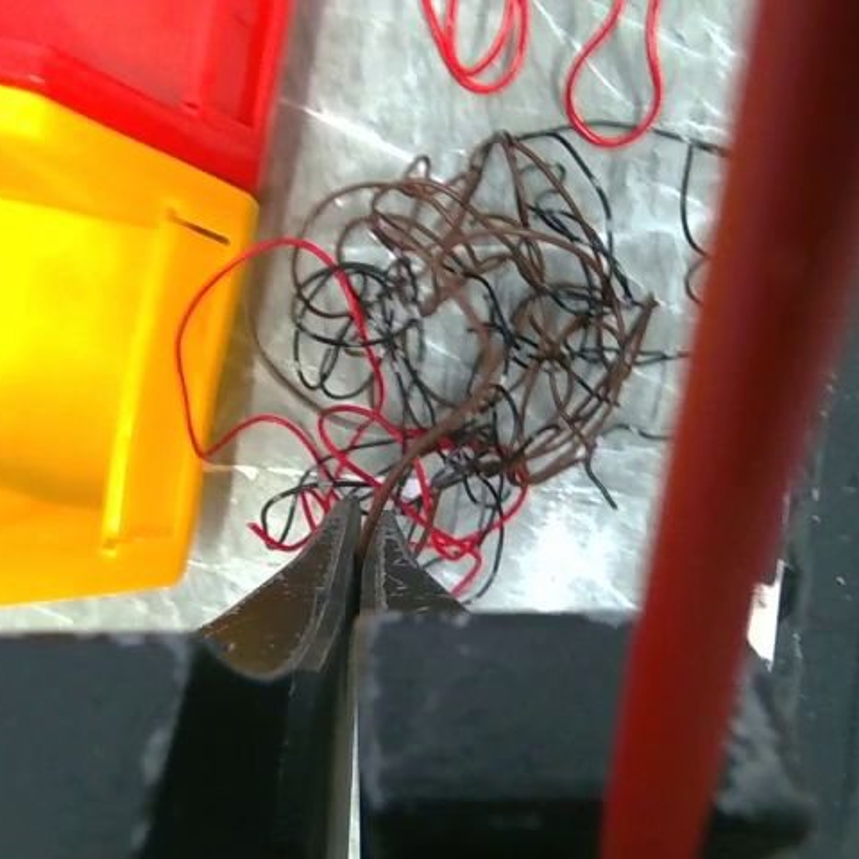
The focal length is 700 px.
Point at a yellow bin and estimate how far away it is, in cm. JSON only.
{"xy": [22, 255], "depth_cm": 23.5}
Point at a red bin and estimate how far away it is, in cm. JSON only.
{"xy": [201, 88], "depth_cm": 18.9}
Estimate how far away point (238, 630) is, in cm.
8.0
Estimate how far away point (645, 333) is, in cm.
23.6
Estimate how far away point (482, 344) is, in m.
0.24
